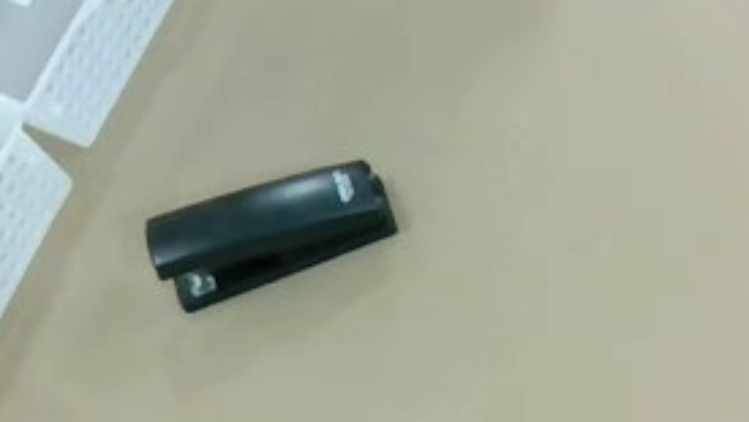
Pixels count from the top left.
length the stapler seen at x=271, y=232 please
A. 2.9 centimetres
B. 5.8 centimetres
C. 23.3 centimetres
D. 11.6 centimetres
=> D
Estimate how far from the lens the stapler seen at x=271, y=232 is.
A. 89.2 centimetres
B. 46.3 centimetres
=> B
